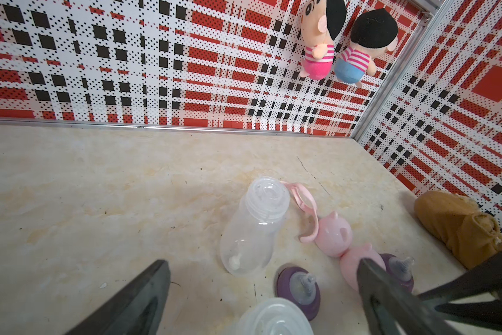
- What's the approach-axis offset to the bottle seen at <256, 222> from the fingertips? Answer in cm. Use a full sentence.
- Looking down the gripper's axis, the fingertips are behind the bottle seen at <256, 222> by 10.6 cm.
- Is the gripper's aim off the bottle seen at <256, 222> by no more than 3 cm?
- no
